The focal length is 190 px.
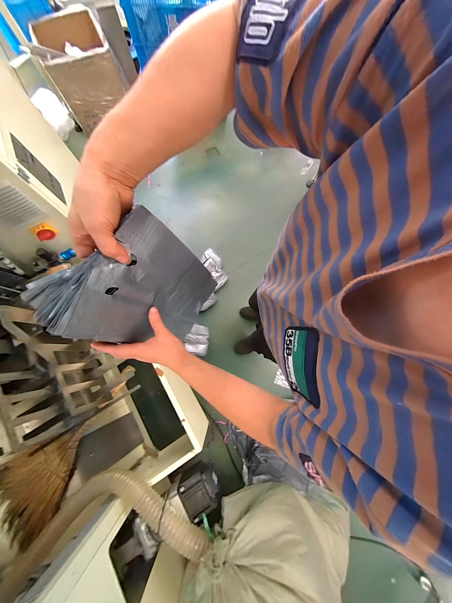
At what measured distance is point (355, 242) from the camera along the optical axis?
191mm

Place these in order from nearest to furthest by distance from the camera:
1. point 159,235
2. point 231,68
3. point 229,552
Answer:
1. point 231,68
2. point 159,235
3. point 229,552

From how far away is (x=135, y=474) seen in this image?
708 millimetres

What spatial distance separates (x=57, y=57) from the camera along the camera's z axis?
1.167m

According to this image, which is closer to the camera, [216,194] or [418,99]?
[418,99]

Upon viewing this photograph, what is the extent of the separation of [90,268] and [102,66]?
192.8 centimetres

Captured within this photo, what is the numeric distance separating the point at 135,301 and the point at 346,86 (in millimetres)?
330

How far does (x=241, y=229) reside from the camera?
1606 mm

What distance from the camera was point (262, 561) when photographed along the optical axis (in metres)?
0.585

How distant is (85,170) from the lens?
19.2 cm

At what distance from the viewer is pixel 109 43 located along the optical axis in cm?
132.5

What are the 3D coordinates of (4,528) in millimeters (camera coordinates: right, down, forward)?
(-845, 863, 738)

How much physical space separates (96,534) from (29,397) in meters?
0.480

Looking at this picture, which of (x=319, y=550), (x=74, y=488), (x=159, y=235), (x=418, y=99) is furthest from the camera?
(x=74, y=488)

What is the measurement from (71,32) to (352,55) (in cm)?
225.1

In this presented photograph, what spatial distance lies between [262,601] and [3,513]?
998 mm

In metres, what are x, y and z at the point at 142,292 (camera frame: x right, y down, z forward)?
(-0.134, -0.014, 0.310)

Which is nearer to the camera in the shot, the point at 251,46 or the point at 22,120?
the point at 251,46

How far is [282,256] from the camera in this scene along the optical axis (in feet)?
1.022

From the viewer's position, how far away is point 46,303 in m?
0.218

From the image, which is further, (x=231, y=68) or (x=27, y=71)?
(x=27, y=71)

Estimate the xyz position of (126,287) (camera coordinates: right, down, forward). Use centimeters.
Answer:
(-13.9, -1.9, 27.1)

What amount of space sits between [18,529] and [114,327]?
1.142 metres
